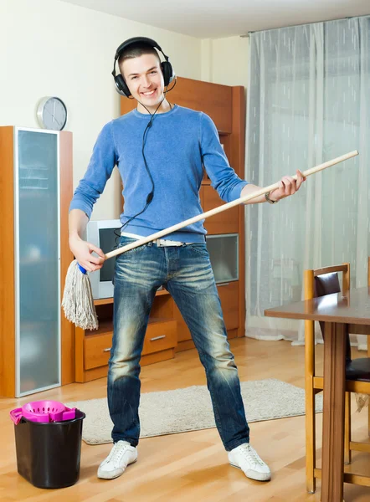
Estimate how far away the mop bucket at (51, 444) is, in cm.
256.4
